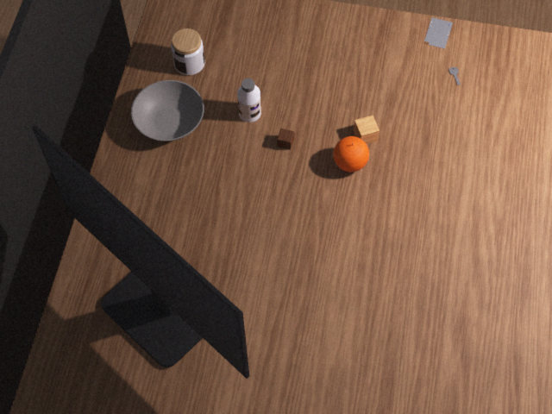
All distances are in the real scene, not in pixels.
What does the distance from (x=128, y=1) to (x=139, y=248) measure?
5.761 ft

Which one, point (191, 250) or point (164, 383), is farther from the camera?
point (191, 250)

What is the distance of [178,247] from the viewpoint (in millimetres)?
2118

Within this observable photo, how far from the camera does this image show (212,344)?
73.76 inches

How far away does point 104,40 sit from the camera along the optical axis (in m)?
2.554

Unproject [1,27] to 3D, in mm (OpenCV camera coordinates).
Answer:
(-937, -614, 3275)

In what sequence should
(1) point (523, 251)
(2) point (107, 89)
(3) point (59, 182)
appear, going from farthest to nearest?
(2) point (107, 89)
(1) point (523, 251)
(3) point (59, 182)

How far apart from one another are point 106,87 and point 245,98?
601mm

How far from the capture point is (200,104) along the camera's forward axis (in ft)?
7.391

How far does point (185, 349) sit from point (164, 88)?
65.2 centimetres

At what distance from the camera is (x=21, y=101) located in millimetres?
2053

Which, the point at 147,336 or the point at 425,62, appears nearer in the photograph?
the point at 147,336

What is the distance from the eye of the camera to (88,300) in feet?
6.758

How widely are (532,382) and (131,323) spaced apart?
2.753 ft

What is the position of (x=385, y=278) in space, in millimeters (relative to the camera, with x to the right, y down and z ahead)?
(236, 154, 2078)

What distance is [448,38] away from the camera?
2.384m

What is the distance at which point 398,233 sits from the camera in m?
2.129
